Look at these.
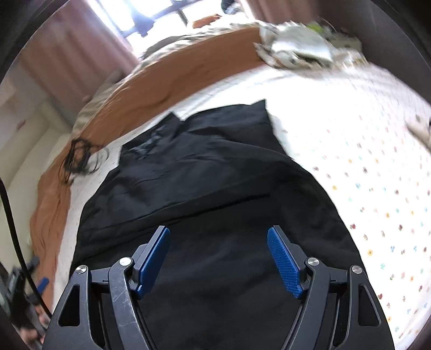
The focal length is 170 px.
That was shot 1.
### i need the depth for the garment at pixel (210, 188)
197 mm

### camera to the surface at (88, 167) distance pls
503 mm

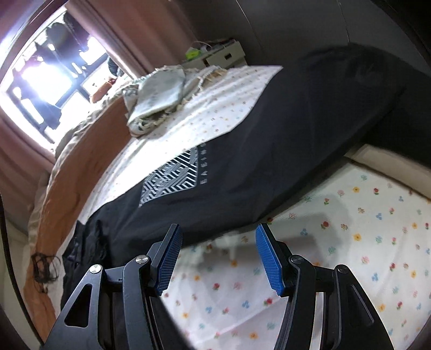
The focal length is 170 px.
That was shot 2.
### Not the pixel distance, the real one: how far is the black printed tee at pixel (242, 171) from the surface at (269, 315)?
146 mm

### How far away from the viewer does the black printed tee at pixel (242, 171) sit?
178 mm

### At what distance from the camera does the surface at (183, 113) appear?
375 mm

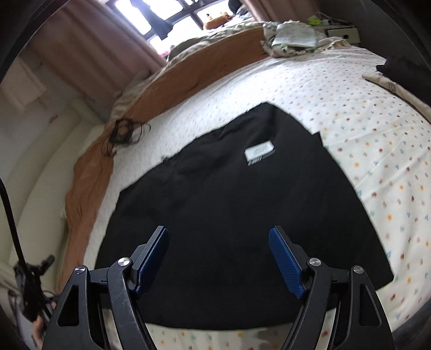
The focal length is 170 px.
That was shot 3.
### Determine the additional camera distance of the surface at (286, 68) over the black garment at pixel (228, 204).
176 mm

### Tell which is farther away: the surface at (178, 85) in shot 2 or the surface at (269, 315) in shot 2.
the surface at (178, 85) in shot 2

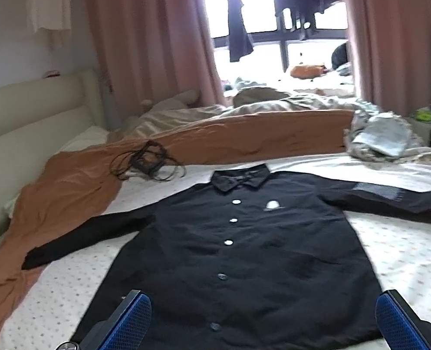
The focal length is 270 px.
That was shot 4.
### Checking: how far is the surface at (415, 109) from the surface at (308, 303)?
1895 mm

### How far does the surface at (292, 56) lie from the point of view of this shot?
2470 mm

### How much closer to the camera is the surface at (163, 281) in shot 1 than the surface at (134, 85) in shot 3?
1011 mm

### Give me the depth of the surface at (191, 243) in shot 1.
186 mm

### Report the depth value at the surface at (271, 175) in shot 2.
150 mm

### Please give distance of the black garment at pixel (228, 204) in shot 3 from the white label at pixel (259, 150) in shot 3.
100 mm

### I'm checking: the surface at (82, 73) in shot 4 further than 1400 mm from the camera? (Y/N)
Y

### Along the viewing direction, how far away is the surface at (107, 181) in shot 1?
372 mm

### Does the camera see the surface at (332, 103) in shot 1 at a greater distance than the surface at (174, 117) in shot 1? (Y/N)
N

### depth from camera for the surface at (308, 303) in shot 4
338 mm

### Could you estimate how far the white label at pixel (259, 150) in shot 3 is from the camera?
256 mm

